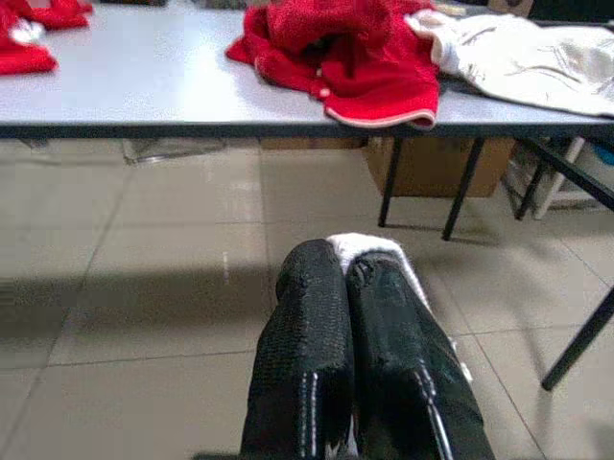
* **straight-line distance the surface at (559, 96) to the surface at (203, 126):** 0.436 m.
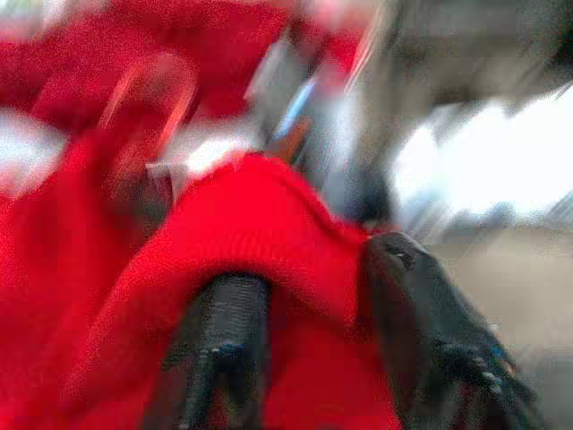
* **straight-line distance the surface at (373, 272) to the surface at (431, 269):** 0.012 m.
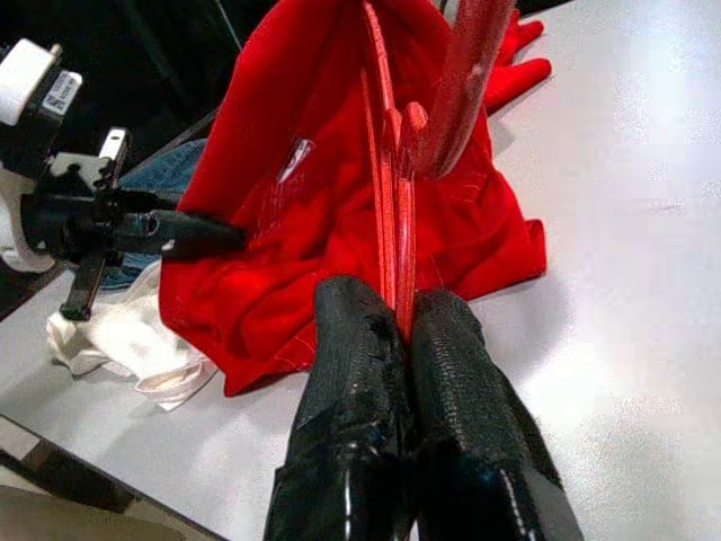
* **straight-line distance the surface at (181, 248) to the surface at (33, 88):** 0.093 m.
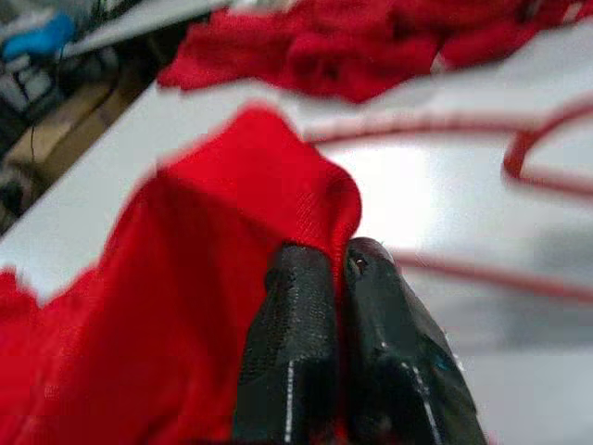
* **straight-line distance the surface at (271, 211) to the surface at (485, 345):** 0.183 m.
